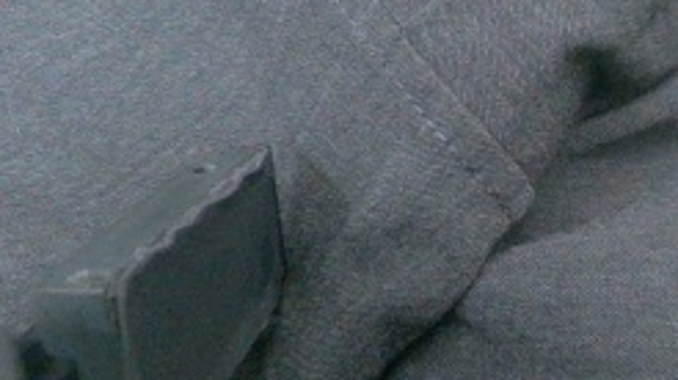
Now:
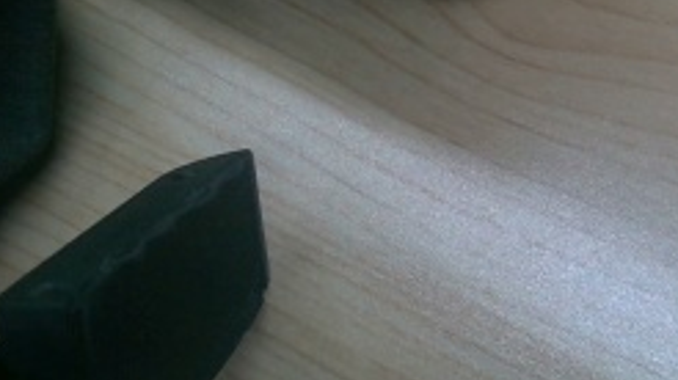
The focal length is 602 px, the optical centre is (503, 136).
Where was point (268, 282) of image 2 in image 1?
on the gripper
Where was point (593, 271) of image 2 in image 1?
out of view
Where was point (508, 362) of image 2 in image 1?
out of view
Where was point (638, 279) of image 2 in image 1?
out of view
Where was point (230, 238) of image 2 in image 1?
on the gripper
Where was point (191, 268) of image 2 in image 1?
on the gripper
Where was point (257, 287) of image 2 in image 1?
on the gripper
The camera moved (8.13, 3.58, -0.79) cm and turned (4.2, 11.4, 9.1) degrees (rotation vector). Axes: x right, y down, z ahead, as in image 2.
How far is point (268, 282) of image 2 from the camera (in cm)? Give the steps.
Match in image 1: it moves with the camera, so can't triangulate
Depth by eye: about 9.6 cm
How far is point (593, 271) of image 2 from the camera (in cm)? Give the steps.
Match in image 1: out of view, so can't triangulate
Depth by eye: about 9.9 cm
